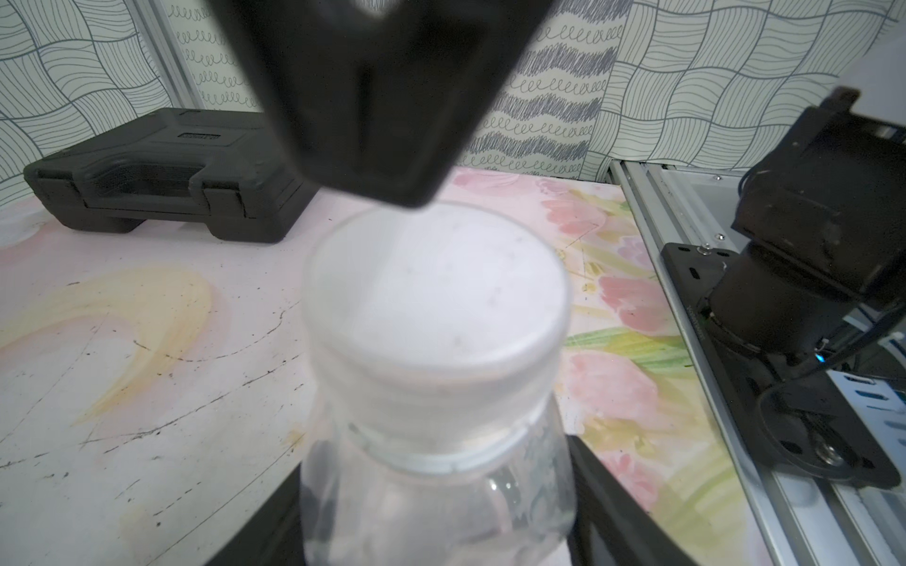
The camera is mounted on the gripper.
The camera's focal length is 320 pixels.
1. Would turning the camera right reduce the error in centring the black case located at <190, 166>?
no
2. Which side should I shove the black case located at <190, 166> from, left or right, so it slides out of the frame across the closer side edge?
right
